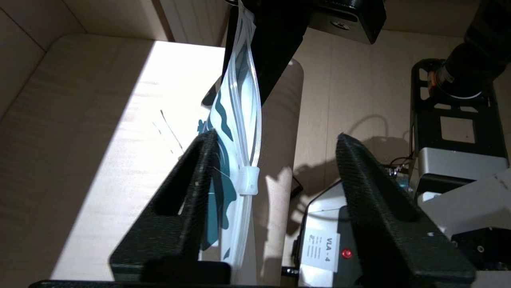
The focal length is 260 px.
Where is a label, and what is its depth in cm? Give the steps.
Pixel: (320, 250)
Endpoints: (318, 267), (323, 230)
Apparent span = sqrt((323 - 318)^2 + (267 - 230)^2) = 37 px
Physical span ≈ 10.1 cm
Distance = focal length * physical span / apparent span = 260 * 10.1 / 37 = 71.0 cm
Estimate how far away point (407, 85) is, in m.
1.25
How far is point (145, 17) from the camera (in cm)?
33.8
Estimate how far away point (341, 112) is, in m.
1.19
